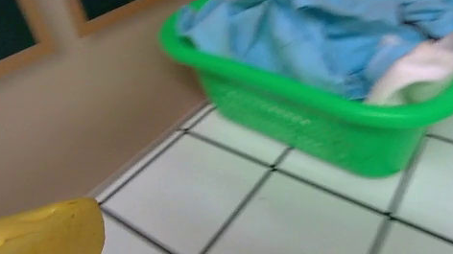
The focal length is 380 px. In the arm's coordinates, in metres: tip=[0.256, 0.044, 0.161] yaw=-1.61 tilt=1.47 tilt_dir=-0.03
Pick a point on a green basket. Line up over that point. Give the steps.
Green basket: at (295, 126)
Spot straight below the gripper: below the image
Gap right in the image ≈ 0.001 m
Gap up in the image ≈ 0.171 m
Image right, in the arm's axes = (cos(yaw), sin(yaw)) = (cos(-1.61), sin(-1.61)) = (-0.039, -0.999)
Image up, in the arm's axes = (-sin(yaw), cos(yaw)) = (0.999, -0.039)
Move = gap right · image right + gap up · image up = 0.001 · (-0.039, -0.999) + 0.171 · (0.999, -0.039) = (0.171, -0.008) m
Target = tip + move = (0.256, 0.044) + (0.171, -0.008) = (0.427, 0.036) m
Length of the move = √(0.171² + (-0.008)²) = 0.171 m
Lined up to begin with (within 0.02 m)? 0.171 ≥ 0.02, so no
